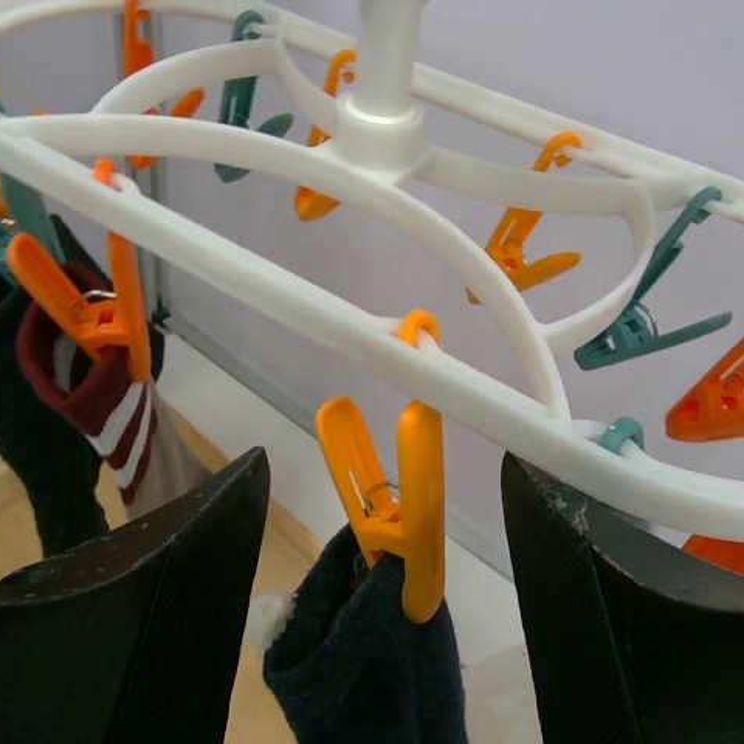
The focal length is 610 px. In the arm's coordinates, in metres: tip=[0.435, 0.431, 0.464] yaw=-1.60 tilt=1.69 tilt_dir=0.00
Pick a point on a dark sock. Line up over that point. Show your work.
Dark sock: at (360, 659)
Where the gripper would land: (383, 459)
Error right in the picture ≈ 0.004 m
Error up in the picture ≈ -0.033 m
Picture right, in the arm's axes = (cos(yaw), sin(yaw)) = (cos(-1.60), sin(-1.60)) = (-0.029, -1.000)
Picture up, in the arm's axes = (-sin(yaw), cos(yaw)) = (1.000, -0.029)
Move = error right × picture right + error up × picture up = 0.004 × (-0.029, -1.000) + (-0.033) × (1.000, -0.029) = (-0.033, -0.003) m
Goal = tip + move = (0.435, 0.431) + (-0.033, -0.003) = (0.402, 0.428) m
Distance to move = √((-0.033)² + (-0.003)²) = 0.033 m
Lined up before moving (within 0.02 m)? 0.033 ≥ 0.02, so no
